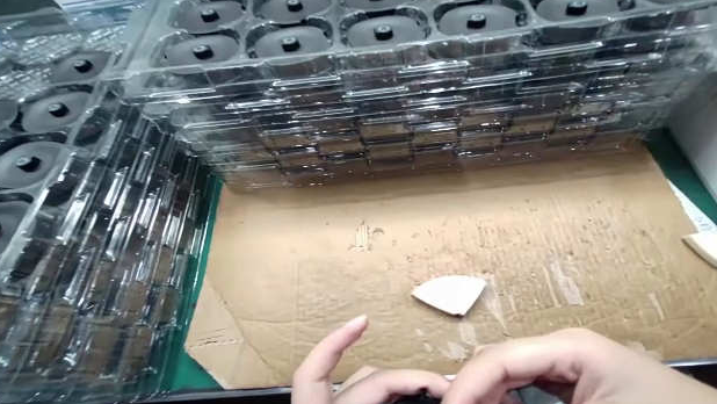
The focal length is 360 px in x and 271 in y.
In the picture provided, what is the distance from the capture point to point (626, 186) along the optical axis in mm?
364

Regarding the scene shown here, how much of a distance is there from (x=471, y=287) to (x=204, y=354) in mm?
255

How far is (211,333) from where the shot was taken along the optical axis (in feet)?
1.122

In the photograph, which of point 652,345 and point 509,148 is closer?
point 652,345

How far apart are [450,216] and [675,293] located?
0.226 meters

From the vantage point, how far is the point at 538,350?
0.429 ft

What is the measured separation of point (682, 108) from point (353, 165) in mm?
358

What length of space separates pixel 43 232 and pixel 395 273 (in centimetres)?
27.6

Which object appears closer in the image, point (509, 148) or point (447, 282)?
point (447, 282)

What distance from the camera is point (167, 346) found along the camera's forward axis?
1.093 ft

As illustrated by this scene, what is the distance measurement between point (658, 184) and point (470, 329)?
0.290 meters

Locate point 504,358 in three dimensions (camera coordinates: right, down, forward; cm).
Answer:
(5.8, 8.2, 13.1)

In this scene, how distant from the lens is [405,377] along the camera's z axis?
0.172 metres

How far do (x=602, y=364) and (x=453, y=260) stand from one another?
0.221 m

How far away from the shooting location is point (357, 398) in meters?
0.170

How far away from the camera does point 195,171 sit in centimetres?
43.2

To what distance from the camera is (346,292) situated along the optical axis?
1.137 ft

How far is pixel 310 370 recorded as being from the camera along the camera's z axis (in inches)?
6.31

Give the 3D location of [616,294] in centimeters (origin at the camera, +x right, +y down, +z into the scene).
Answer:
(23.9, 11.2, 30.0)

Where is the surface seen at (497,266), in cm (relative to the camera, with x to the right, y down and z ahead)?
(13.7, 8.4, 33.4)
